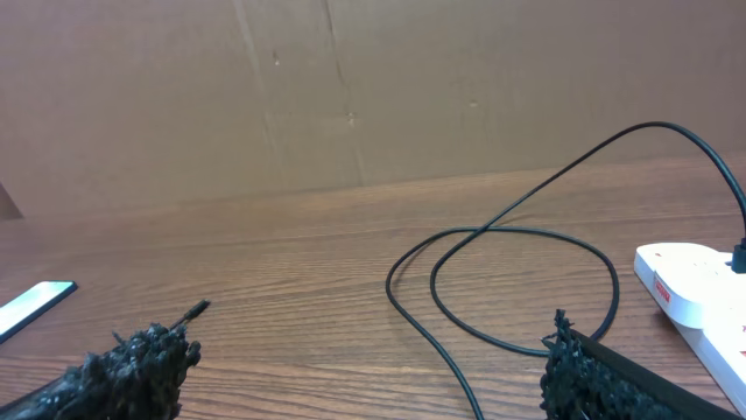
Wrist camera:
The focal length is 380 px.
Robot self-check: advance 0.1 meters in gripper direction; still short of the connector near (739, 252)? (yes/no) -> Yes
Is the connector near (739, 252) sitting left or right of the fingertips? -> Right
